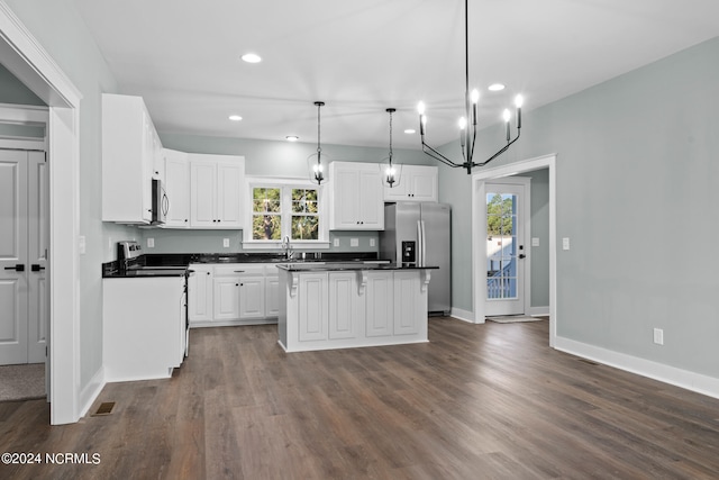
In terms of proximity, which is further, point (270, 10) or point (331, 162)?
point (331, 162)

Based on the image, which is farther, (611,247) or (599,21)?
(611,247)

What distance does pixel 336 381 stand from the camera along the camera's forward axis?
391 centimetres

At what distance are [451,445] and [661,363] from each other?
2405 mm

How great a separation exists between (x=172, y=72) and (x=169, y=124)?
2.02 metres

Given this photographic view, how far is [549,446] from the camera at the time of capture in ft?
8.73

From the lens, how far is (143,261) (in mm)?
6336

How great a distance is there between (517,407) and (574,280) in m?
2.12

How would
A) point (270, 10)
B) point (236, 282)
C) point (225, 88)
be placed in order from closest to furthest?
point (270, 10), point (225, 88), point (236, 282)

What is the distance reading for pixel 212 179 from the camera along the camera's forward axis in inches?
264

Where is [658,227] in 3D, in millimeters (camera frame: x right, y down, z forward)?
(2525, -104, 4020)

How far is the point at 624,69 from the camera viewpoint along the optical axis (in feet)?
13.9

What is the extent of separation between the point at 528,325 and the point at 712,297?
9.87ft

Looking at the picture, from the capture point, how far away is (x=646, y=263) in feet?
13.6

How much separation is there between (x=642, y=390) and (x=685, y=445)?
1072 mm

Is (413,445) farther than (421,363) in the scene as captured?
No

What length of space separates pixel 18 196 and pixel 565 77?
516cm

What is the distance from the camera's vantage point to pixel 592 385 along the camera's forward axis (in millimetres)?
3830

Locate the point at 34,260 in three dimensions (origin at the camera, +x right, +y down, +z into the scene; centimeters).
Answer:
(-300, 19, 439)

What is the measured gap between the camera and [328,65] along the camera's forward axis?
4.18m

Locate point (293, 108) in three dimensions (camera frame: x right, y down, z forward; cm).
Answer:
(-75, -150, 545)

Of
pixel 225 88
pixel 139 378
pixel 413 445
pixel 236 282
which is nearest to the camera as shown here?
pixel 413 445

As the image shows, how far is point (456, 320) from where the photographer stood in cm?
683
